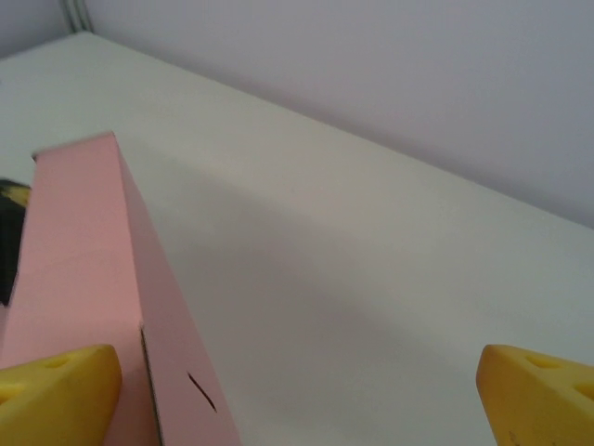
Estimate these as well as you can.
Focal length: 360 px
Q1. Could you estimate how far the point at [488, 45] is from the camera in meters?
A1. 0.431m or so.

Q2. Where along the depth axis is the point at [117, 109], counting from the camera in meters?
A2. Its depth is about 0.565m.

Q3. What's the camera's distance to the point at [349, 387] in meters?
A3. 0.323m.

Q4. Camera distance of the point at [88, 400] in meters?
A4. The depth is 0.080m.

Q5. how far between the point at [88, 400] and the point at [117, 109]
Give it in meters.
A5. approx 0.582m

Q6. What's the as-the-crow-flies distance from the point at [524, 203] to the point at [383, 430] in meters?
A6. Around 0.412m.

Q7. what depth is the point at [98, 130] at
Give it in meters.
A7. Roughly 0.526m from the viewpoint.

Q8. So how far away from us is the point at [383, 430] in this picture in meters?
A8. Looks like 0.302m.

